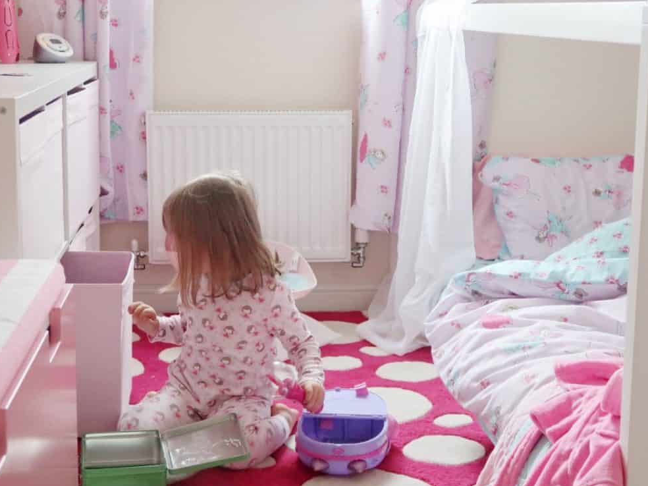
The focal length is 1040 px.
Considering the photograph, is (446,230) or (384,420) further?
(446,230)

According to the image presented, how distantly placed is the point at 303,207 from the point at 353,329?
407 millimetres

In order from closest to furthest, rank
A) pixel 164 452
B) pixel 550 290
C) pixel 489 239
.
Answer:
1. pixel 164 452
2. pixel 550 290
3. pixel 489 239

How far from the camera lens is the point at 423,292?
9.21ft

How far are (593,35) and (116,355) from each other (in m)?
1.22

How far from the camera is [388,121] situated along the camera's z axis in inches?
123

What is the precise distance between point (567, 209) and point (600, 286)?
27.3 inches

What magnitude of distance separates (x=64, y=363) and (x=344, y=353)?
1469 millimetres

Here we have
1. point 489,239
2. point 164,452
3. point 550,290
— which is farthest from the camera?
point 489,239

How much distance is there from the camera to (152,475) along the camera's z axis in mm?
1984

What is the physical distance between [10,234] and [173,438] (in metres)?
0.57

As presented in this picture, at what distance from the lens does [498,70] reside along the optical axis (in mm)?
3221

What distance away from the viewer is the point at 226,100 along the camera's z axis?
322 cm

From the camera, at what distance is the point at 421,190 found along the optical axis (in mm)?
2877

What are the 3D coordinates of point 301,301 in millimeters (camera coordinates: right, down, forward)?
(-71, 191, 3374)

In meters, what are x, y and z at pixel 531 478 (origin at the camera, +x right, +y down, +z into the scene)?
(0.31, 0.35, 1.56)

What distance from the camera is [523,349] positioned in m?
2.06

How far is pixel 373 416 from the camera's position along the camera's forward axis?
2.20m

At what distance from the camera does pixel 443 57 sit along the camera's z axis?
2.68 metres

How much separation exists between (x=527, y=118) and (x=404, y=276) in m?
0.69

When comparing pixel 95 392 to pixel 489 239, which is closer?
pixel 95 392

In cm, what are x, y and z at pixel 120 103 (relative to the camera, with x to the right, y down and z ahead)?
(-61, -42, 313)

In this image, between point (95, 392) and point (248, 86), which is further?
point (248, 86)
